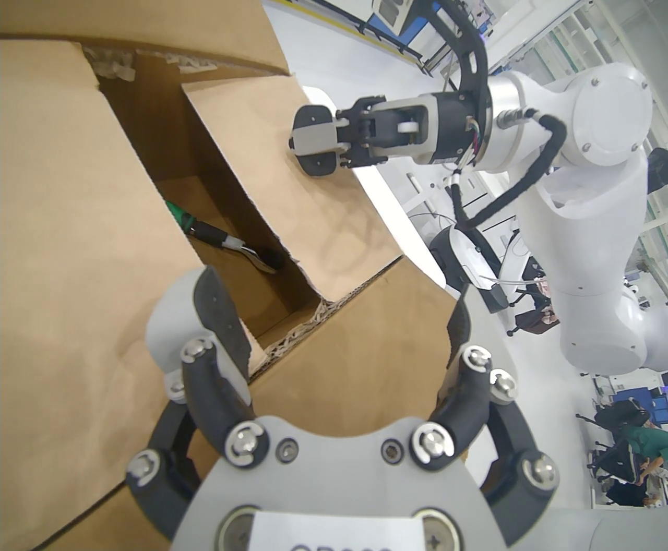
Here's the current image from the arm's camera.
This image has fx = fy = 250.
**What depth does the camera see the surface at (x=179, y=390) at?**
Roughly 7.6 centimetres from the viewpoint.

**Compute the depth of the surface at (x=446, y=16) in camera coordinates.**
Around 17.0 centimetres.

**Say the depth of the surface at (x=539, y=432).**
The surface at (x=539, y=432) sits about 232.5 centimetres away.

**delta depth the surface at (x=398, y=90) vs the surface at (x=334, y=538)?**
The surface at (x=398, y=90) is farther by 309.4 centimetres.

